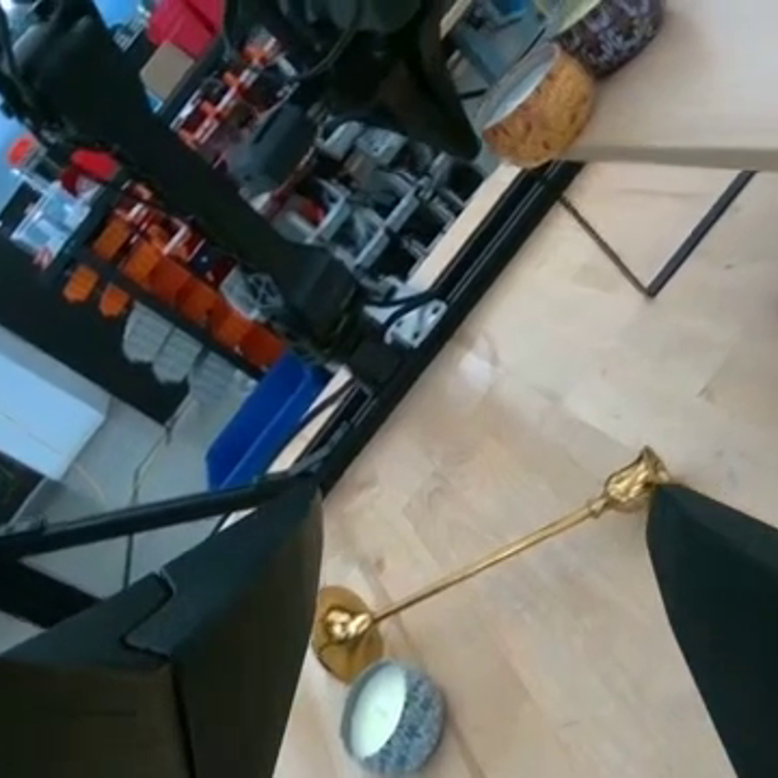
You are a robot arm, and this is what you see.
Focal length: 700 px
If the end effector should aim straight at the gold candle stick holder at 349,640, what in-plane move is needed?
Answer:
6 centimetres to the left; 26 centimetres down
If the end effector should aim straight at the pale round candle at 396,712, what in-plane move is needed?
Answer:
2 centimetres to the left; 25 centimetres down
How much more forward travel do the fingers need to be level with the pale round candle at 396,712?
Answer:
21 centimetres
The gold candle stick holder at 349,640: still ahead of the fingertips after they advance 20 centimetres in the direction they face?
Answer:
Yes
